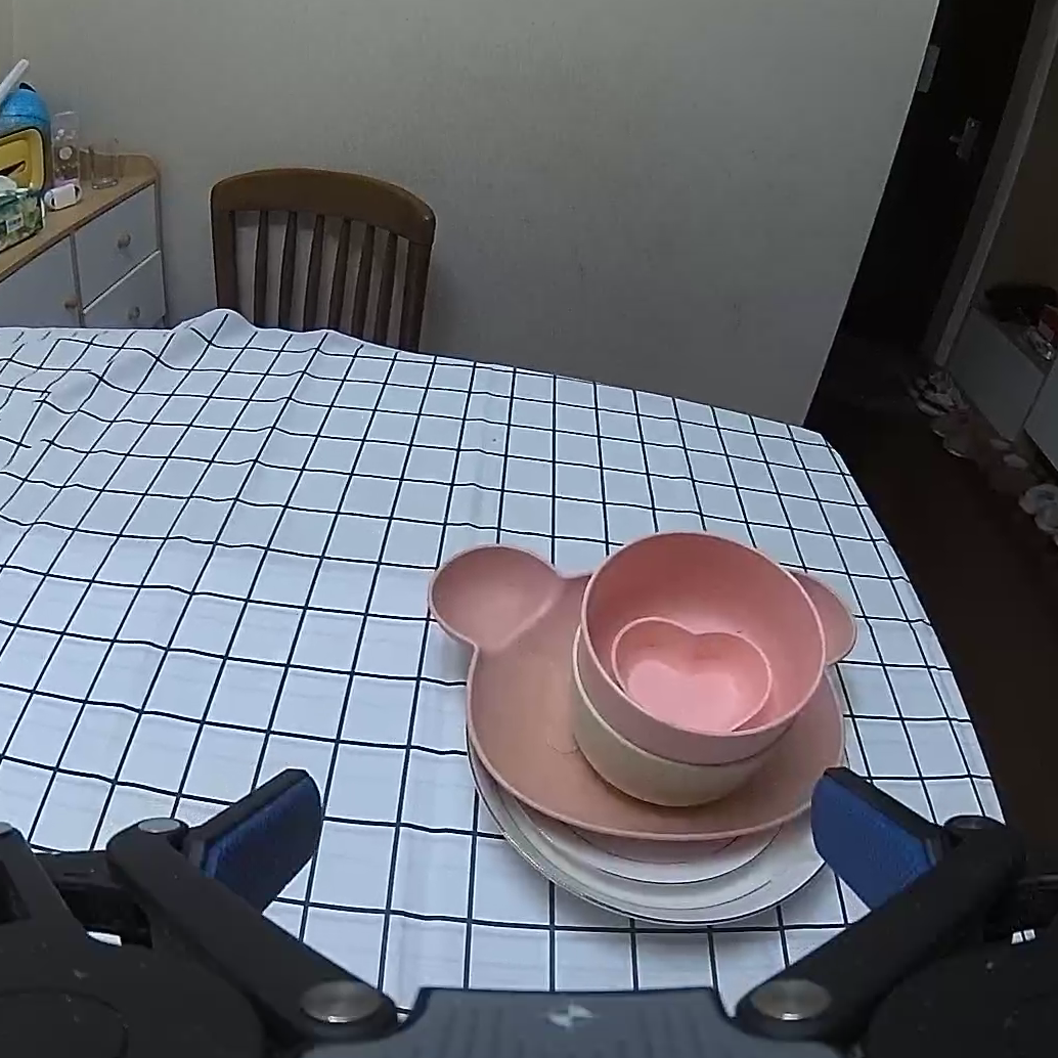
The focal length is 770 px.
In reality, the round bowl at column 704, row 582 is 11.2cm wide.
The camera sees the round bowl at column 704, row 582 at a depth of 37.5cm.
